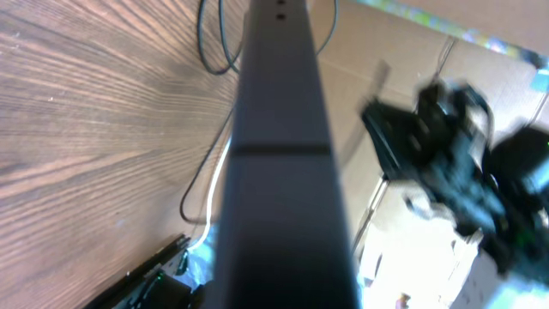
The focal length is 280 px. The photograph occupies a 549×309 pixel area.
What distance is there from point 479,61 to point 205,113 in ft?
2.858

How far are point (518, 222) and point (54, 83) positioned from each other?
44.3 cm

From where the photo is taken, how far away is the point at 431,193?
11.93 inches

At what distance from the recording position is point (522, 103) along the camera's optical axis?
2.752 feet

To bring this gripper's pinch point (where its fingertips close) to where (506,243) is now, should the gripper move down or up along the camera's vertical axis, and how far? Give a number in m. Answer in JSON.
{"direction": "down", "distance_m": 0.063}

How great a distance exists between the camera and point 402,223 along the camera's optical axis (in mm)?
914

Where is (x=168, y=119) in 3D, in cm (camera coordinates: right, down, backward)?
(-13.2, -4.4, -34.4)

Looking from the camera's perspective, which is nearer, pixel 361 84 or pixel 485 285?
pixel 485 285

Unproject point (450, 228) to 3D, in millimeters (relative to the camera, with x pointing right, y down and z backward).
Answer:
(569, 239, -896)

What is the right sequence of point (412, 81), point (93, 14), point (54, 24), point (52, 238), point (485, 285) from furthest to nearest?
point (412, 81), point (485, 285), point (52, 238), point (93, 14), point (54, 24)

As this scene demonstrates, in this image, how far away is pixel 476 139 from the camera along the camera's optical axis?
0.275 meters

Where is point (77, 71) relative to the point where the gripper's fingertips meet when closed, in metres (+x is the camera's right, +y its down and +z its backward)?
(-0.142, -0.094, -0.105)

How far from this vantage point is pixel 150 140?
32.5 centimetres

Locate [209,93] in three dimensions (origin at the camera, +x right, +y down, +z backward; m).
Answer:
(-0.100, -0.093, -0.426)

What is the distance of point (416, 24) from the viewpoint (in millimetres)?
867

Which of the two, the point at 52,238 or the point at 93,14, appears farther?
the point at 52,238

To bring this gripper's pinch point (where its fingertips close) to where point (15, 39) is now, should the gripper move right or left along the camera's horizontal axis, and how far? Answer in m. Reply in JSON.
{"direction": "left", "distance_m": 0.145}

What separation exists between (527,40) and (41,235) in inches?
43.13

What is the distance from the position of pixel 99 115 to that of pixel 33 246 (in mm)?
119

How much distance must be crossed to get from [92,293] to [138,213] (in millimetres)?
106

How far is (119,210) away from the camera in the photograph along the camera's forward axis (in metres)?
0.323

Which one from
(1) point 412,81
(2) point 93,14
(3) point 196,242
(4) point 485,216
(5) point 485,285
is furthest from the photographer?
(1) point 412,81

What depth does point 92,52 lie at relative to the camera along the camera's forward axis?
0.205 metres

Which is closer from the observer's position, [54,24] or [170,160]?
[54,24]

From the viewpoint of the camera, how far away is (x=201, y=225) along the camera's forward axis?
675mm

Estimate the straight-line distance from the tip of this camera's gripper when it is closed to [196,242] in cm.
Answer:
62.6

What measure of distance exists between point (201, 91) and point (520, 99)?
962mm
